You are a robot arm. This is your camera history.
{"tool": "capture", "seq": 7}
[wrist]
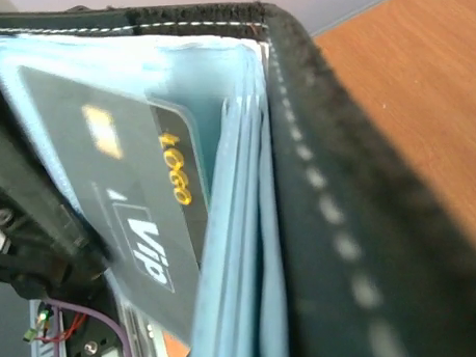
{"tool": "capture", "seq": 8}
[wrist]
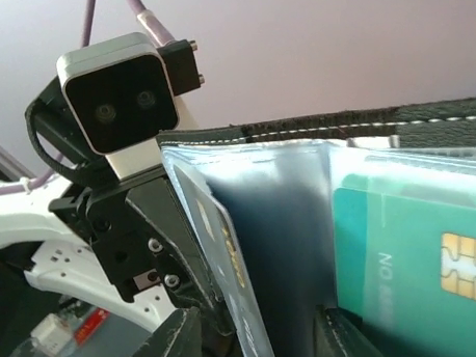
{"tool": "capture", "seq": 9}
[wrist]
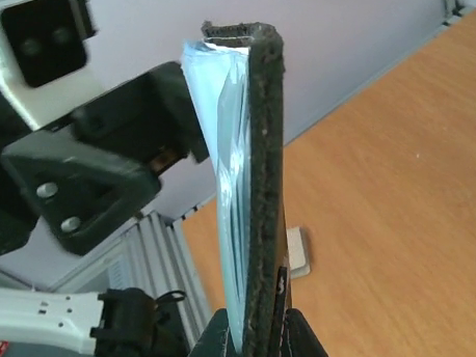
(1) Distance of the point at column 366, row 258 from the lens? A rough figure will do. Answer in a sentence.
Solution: From the lens, the point at column 366, row 258 is about 54 centimetres away.
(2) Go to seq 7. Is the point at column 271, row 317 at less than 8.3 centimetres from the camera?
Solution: Yep.
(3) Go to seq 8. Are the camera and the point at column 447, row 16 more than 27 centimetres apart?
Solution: Yep.
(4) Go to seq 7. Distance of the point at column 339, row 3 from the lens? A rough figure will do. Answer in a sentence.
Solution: Measured from the camera, the point at column 339, row 3 is 74 centimetres away.
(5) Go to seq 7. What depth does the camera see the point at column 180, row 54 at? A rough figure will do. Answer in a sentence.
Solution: The point at column 180, row 54 sits 7 centimetres from the camera.
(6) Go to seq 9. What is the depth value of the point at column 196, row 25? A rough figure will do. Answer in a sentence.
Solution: Seen from the camera, the point at column 196, row 25 lies at a depth of 66 centimetres.
